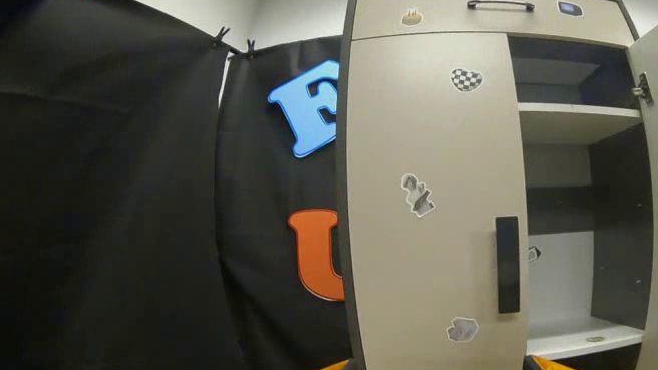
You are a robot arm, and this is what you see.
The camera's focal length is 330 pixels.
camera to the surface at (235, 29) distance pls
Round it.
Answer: 1.43 metres
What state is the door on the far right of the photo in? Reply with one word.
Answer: Open
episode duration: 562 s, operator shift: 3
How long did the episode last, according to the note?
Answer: The episode lasted 562 seconds.
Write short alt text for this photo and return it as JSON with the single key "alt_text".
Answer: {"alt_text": "A pale cabinet with stickers on its front stands beside a black curtain with large blue and orange letters."}
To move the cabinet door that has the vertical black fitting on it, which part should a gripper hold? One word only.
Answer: Handle
